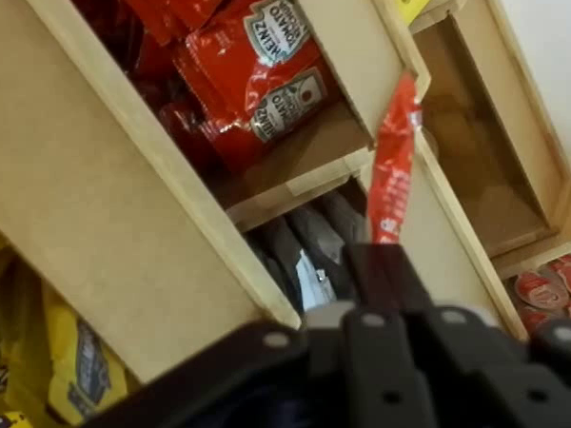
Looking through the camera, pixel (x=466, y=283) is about 33.9 centimetres away.
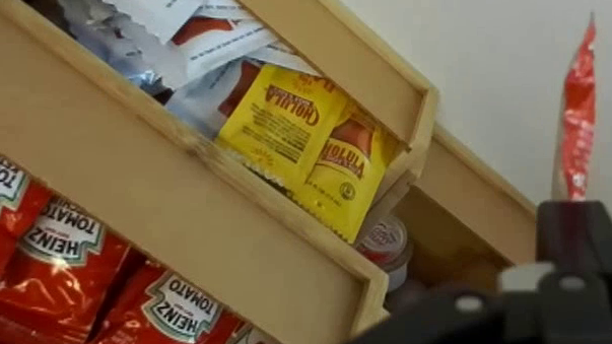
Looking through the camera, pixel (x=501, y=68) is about 35.0 centimetres away.
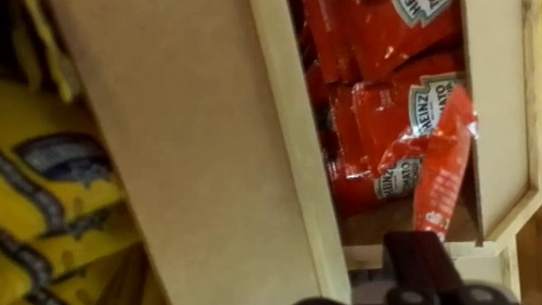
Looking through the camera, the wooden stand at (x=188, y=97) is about 11.6 centimetres away.
